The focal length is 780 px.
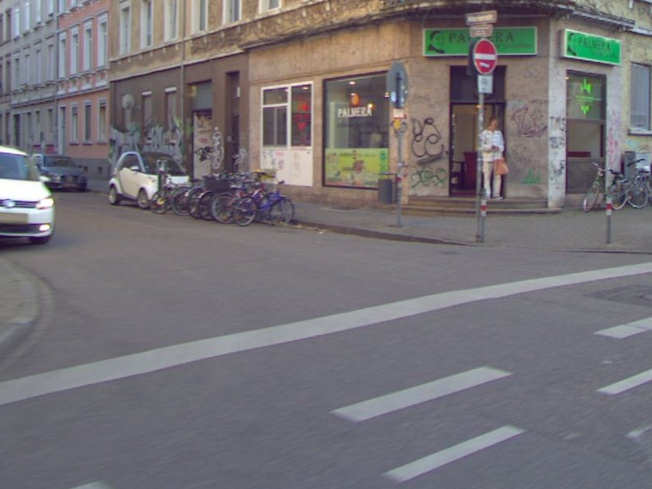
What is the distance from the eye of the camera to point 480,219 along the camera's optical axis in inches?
562

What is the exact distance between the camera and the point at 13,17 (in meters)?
49.6

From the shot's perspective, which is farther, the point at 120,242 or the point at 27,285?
the point at 120,242

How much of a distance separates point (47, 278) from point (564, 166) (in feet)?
40.0

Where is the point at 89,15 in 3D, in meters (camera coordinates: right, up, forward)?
(-11.41, 10.56, 36.45)

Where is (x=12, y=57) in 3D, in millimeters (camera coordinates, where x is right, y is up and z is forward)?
(-20548, 11799, 49906)

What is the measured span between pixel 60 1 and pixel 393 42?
95.3 feet

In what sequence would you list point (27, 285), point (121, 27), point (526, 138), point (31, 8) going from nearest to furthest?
point (27, 285), point (526, 138), point (121, 27), point (31, 8)

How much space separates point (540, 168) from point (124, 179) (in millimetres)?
11346

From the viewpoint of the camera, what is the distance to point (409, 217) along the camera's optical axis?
16.5m

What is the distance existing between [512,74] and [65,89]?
97.0 feet

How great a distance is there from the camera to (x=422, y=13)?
56.7 feet

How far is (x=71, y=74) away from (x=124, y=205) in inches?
796

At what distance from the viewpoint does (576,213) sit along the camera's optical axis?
16.7 metres

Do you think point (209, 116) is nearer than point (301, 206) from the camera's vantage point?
No

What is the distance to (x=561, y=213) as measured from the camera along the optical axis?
16.9 meters

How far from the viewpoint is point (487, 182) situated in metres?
17.4

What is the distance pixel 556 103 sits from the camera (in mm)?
17357

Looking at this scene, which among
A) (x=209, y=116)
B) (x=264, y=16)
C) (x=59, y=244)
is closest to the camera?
(x=59, y=244)

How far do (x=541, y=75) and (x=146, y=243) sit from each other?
960cm

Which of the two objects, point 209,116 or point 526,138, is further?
point 209,116

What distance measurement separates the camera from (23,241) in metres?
13.6

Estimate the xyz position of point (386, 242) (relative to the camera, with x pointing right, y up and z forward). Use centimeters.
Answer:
(103, 5, 1354)
